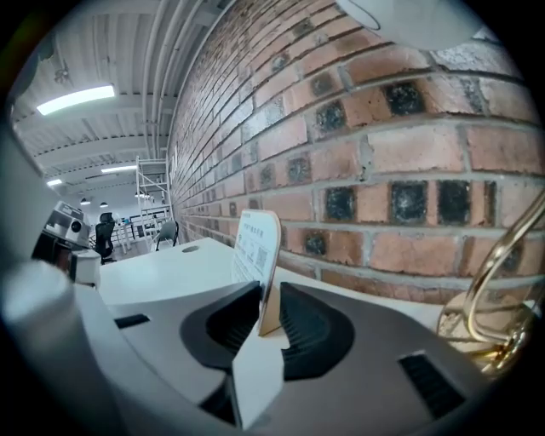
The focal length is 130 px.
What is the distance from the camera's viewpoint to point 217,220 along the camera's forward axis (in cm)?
47.2

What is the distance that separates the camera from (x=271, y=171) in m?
0.236

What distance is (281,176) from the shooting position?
222 millimetres

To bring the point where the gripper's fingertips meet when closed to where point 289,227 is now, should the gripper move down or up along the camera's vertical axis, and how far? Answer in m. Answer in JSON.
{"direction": "up", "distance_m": 0.032}

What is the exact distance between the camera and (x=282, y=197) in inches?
8.99

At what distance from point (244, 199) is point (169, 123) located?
3352mm

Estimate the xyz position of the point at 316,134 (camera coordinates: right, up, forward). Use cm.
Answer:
(6.3, 11.7, 16.1)

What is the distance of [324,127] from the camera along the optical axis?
15.1cm

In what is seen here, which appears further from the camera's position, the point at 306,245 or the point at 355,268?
the point at 306,245

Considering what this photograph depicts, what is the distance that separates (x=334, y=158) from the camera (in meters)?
0.153

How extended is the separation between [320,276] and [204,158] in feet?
1.925

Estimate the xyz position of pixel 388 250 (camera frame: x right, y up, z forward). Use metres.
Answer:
(0.141, -0.042, 0.121)

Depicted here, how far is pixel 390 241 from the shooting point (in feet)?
0.391

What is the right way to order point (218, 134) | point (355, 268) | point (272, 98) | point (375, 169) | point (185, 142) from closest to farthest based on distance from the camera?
point (375, 169)
point (355, 268)
point (272, 98)
point (218, 134)
point (185, 142)

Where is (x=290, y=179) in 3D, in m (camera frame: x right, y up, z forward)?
(0.031, 0.062, 0.209)

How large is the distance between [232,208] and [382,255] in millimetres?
356

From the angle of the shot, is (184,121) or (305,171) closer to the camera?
(305,171)

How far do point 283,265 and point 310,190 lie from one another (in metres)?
0.159

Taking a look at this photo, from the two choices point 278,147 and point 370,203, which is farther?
point 278,147

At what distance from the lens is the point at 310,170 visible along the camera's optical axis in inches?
7.13

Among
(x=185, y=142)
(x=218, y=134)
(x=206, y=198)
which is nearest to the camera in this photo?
(x=218, y=134)

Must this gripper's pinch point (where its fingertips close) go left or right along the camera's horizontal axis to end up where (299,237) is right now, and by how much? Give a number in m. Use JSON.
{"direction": "right", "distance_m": 0.053}

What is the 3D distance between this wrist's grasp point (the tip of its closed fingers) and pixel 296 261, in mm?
137

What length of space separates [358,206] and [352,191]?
0.021 metres

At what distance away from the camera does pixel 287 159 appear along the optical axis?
20.6cm

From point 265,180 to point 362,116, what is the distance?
19.2cm

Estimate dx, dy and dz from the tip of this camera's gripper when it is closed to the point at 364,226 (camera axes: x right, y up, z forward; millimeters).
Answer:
(123, 40, 33)
